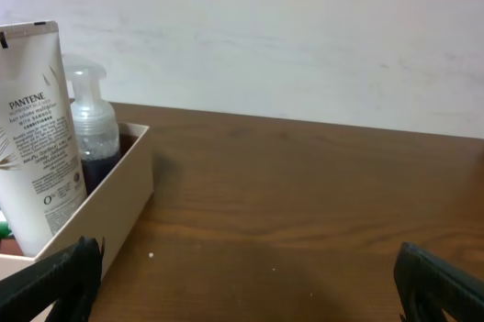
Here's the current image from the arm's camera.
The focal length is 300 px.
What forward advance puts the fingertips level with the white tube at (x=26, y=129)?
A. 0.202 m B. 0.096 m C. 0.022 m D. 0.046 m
B. 0.096 m
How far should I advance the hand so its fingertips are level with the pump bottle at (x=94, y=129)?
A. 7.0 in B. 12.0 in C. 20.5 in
A. 7.0 in
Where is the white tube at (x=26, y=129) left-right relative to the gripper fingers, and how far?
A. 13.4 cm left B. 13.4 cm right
A. 13.4 cm left
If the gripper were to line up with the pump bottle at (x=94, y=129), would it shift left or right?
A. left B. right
A. left
